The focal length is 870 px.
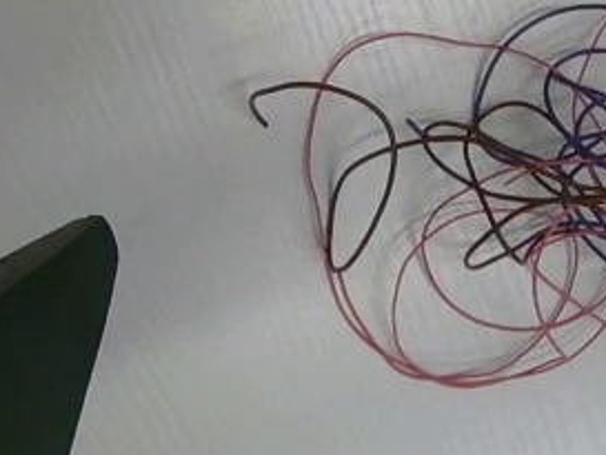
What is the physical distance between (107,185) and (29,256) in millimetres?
168

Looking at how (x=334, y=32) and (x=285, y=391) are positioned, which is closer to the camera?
(x=334, y=32)

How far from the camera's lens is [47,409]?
0.124 m

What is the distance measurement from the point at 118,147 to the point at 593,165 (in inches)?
6.71

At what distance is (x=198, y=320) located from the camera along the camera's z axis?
1.010ft

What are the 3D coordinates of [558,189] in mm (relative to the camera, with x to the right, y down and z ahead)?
(92, -14, 314)

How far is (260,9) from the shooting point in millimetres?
282

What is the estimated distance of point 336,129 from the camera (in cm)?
29.7

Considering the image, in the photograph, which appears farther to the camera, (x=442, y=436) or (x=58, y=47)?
(x=442, y=436)

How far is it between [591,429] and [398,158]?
0.459 feet

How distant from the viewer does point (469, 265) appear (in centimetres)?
31.8

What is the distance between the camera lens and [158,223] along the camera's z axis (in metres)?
0.296

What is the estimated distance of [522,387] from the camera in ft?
1.099

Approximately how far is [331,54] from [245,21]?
0.031 metres

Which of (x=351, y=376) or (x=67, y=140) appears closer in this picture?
(x=67, y=140)

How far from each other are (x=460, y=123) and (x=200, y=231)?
9.9 centimetres

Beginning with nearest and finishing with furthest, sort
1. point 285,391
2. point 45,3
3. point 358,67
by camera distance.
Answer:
point 45,3 < point 358,67 < point 285,391

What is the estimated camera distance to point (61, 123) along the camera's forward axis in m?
0.282

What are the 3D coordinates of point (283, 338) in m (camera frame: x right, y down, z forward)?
(-0.009, 0.040, 0.314)

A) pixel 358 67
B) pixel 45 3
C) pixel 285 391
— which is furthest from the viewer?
pixel 285 391

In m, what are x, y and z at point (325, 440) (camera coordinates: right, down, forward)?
(0.006, 0.079, 0.327)

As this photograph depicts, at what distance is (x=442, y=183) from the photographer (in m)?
0.309

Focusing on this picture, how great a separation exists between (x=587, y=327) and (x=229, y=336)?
0.454 ft
